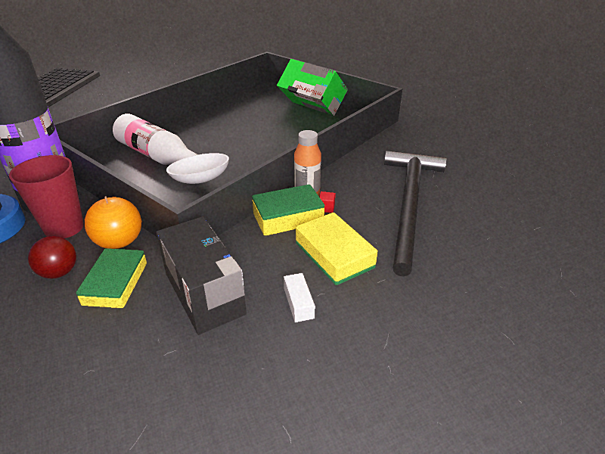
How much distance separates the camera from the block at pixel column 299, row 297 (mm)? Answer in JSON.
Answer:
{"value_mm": 557}
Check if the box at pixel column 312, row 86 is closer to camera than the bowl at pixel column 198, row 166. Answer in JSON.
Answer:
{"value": false}
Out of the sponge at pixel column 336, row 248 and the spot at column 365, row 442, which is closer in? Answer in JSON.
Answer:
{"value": "spot at column 365, row 442"}
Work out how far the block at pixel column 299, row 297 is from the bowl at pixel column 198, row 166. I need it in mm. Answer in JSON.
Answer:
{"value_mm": 339}
